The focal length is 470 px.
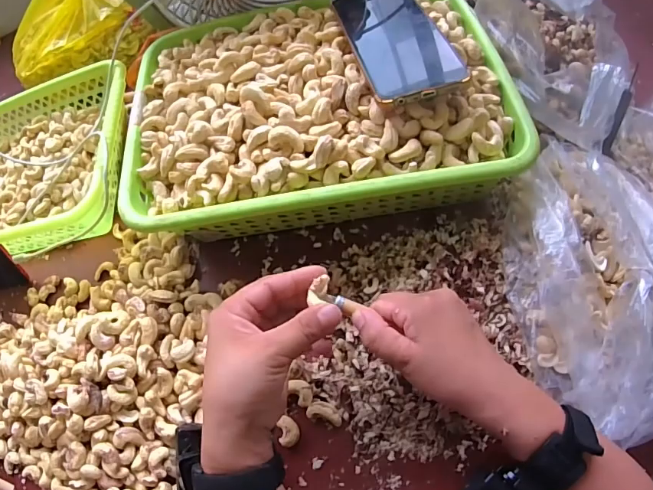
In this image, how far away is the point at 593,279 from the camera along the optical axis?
0.341m

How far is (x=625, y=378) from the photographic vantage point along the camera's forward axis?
283 mm

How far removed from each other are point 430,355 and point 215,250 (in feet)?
0.792

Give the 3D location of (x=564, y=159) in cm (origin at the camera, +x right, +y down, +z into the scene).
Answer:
(21.2, -7.8, 37.4)

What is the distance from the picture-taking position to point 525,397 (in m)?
0.277

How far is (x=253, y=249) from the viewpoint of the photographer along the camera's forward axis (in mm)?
438

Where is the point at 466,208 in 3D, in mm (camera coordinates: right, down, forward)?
(132, -35, 429)

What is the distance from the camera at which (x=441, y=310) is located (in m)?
0.292

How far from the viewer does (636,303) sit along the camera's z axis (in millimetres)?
267

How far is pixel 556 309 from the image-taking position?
1.096 feet

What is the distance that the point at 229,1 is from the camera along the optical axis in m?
0.474

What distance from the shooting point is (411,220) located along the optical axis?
1.426 ft

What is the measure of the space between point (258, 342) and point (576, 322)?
0.249m

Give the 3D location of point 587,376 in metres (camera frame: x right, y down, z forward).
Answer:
(0.210, 0.095, 0.319)
